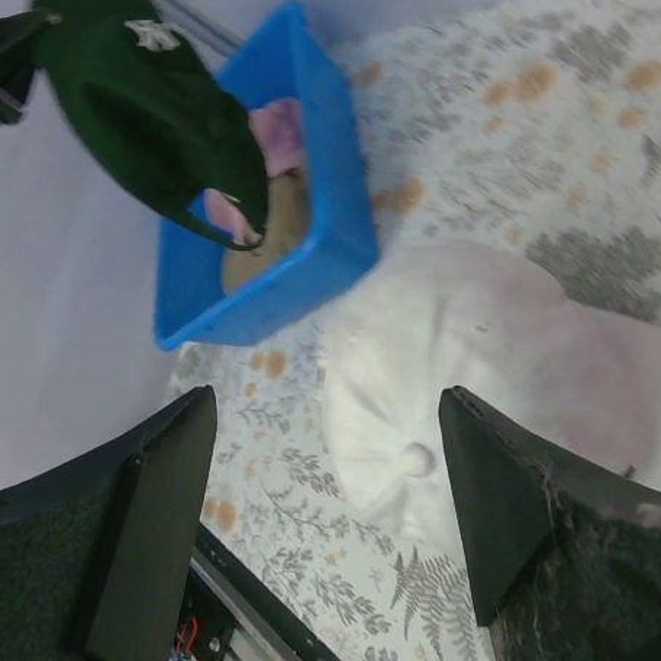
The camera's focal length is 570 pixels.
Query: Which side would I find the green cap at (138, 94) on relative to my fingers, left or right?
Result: left
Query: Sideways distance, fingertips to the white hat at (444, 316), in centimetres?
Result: right: 5.5 cm
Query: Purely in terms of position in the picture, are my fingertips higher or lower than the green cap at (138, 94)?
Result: lower
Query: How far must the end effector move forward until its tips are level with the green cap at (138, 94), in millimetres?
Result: roughly 336 mm
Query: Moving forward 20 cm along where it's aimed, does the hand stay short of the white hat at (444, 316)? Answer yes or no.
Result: no
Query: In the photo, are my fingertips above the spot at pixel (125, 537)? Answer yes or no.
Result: yes
